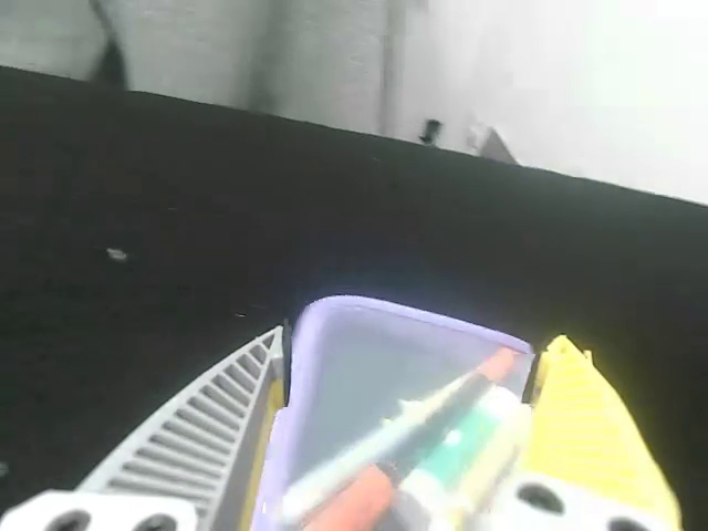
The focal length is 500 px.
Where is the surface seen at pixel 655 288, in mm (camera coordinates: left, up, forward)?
(-237, -22, 382)

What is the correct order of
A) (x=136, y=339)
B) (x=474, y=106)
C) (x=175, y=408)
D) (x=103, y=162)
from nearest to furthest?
(x=175, y=408)
(x=136, y=339)
(x=103, y=162)
(x=474, y=106)

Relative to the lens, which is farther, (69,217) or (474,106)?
(474,106)

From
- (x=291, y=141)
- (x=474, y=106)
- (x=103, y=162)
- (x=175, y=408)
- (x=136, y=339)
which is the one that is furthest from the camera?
(x=474, y=106)

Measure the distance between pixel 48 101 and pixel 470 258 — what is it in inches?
12.35

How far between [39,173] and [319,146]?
19.4 cm

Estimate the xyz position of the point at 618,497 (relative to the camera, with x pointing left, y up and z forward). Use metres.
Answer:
(-0.043, -0.037, 0.078)

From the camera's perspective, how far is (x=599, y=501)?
0.235 ft

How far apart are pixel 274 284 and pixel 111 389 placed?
3.93 inches

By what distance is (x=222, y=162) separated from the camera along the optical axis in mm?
353

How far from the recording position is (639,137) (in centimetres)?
95.0

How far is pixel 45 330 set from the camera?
8.98 inches

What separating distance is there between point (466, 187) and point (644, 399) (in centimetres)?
19.8

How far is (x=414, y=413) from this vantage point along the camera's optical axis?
24.5 cm

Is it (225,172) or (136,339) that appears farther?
(225,172)

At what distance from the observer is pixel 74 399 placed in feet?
0.686

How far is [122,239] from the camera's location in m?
0.278

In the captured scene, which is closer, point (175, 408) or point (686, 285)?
point (175, 408)

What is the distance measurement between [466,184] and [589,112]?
775mm

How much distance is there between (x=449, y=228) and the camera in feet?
1.205

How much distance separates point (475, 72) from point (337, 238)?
3.555 feet

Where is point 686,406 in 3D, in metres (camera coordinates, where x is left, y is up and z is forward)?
(-0.206, -0.088, 0.300)

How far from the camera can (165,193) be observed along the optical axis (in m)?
0.315
